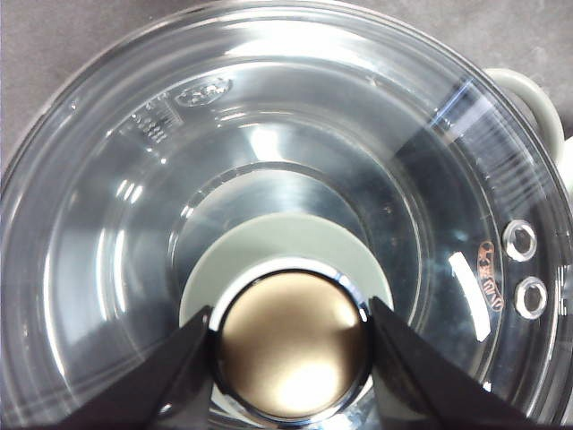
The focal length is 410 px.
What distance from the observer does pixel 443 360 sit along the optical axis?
0.08 m

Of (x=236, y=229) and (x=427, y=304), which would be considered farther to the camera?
(x=427, y=304)

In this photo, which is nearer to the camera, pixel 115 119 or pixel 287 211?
pixel 115 119

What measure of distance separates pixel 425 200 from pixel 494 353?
84 millimetres

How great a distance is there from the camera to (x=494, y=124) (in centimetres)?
17.4

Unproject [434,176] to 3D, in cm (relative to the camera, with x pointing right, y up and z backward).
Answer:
(7.0, 2.0, -20.8)

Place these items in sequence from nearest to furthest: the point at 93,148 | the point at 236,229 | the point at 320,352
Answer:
1. the point at 320,352
2. the point at 236,229
3. the point at 93,148

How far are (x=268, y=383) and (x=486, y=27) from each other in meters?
0.34

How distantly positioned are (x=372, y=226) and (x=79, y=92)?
17.8 cm

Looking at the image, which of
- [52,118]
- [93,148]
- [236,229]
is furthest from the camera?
[93,148]

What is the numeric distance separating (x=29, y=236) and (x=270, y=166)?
138 millimetres

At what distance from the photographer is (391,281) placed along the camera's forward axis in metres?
0.26

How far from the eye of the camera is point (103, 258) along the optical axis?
21.2cm

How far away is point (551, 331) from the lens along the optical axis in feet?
0.57

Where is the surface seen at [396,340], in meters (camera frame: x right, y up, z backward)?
(0.020, -0.026, -0.082)

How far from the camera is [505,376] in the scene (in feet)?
0.60

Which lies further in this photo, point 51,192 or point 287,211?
point 287,211

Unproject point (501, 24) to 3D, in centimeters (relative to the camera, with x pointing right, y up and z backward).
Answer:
(16.2, 15.1, -32.5)

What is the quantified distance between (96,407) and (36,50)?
312 mm

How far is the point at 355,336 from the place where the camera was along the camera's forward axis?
0.09 metres

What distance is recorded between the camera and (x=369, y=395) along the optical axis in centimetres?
7.6

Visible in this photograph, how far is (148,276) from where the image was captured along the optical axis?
0.24 metres
